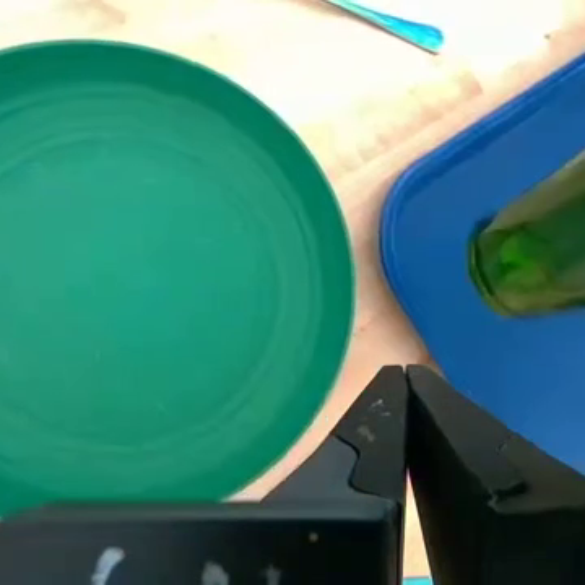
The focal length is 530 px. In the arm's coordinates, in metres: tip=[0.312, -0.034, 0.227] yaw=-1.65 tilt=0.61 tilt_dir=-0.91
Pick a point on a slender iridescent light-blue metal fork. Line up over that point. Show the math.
Slender iridescent light-blue metal fork: at (418, 33)
Going straight down, the gripper lands at: (197, 346)
Offset right in the picture ≈ 0.156 m
Offset up in the picture ≈ 0.228 m
Picture right, in the arm's axes = (cos(yaw), sin(yaw)) = (cos(-1.65), sin(-1.65)) = (-0.079, -0.997)
Picture up, in the arm's axes = (-sin(yaw), cos(yaw)) = (0.997, -0.079)
Move = offset right × picture right + offset up × picture up = 0.156 × (-0.079, -0.997) + 0.228 × (0.997, -0.079) = (0.215, -0.174) m
Target = tip + move = (0.312, -0.034) + (0.215, -0.174) = (0.527, -0.208) m
Distance to move = √(0.215² + (-0.174)²) = 0.277 m
Lined up to begin with (within 0.02 m)? 0.277 ≥ 0.02, so no
